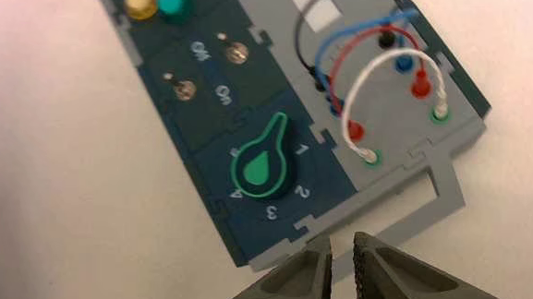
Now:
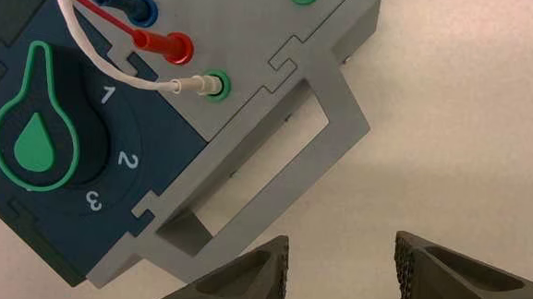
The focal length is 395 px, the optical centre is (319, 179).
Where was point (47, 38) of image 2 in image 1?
[276, 111]
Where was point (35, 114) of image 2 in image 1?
[265, 151]
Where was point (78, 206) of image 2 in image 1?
[260, 214]
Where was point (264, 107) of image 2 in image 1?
[399, 178]
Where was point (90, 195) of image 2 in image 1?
[270, 208]
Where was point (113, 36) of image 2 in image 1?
[317, 118]
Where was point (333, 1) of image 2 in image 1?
[456, 124]
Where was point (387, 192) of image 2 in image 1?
[459, 266]
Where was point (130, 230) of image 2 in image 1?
[289, 237]
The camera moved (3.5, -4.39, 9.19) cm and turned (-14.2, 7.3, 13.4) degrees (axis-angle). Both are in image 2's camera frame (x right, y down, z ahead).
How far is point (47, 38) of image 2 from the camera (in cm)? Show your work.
Same point in image 1: (276, 111)
Lens distortion: small
Corrected for the turn = (276, 111) rotated by (14.2, -7.3, -13.4) degrees = (191, 21)
Disparity in x = 191 − 47 = 144 px
Pixels from centre = 191 − 319 = -128 px
Depth = (focal length × move right − pixels from centre × move ahead) ÷ disparity = (395 × 3.5 − (-128) × 9.19) ÷ 144 = (1382.5 − (-1176.32)) ÷ 144 = 2558.82 ÷ 144 = 17.8 cm
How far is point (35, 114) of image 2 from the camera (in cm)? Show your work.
Same point in image 1: (265, 151)
Lens distortion: small
Corrected for the turn = (265, 151) rotated by (14.2, -7.3, -13.4) degrees = (191, 68)
Disparity in x = 191 − 35 = 156 px
Pixels from centre = 191 − 319 = -128 px
Depth = (focal length × move right − pixels from centre × move ahead) ÷ disparity = (395 × 3.5 − (-128) × 9.19) ÷ 156 = (1382.5 − (-1176.32)) ÷ 156 = 2558.82 ÷ 156 = 16.4 cm
